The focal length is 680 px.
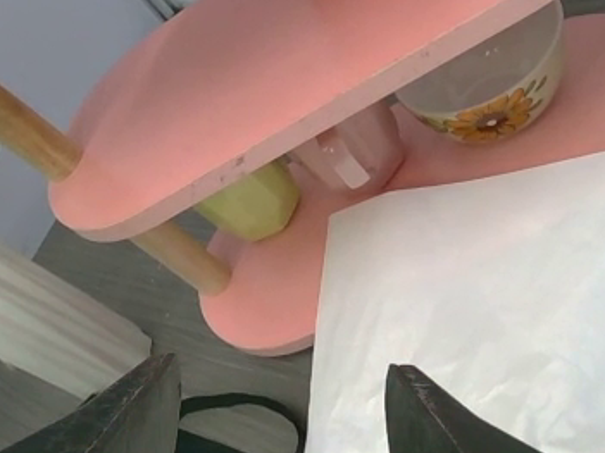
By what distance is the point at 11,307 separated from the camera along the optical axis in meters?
0.496

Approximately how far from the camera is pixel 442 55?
326 mm

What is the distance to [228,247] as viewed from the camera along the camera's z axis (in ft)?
1.890

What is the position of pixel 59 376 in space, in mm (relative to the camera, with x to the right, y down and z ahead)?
(-202, 125, 548)

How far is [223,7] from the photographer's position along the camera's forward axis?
450 millimetres

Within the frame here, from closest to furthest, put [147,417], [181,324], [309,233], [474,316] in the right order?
[147,417], [474,316], [309,233], [181,324]

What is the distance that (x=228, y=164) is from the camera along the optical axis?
359 mm

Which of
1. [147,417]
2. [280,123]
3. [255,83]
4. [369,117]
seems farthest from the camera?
[369,117]

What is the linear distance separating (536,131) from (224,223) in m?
0.236

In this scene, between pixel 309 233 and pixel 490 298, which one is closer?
pixel 490 298

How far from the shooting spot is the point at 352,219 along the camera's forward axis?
0.508 meters

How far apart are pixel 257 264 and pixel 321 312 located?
0.088m

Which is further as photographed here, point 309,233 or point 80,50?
point 80,50

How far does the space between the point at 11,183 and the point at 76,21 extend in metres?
0.233

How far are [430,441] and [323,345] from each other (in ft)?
1.232

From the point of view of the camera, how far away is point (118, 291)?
0.686 metres

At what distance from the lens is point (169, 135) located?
40.4cm

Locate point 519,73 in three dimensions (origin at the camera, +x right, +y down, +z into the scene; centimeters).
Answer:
(13.0, -9.1, 41.7)

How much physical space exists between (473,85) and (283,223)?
0.606 feet

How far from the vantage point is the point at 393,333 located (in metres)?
0.447

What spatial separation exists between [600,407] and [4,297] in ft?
1.341

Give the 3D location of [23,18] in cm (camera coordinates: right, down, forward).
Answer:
(-35.0, -26.0, 86.5)

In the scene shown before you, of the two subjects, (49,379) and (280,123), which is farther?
(49,379)
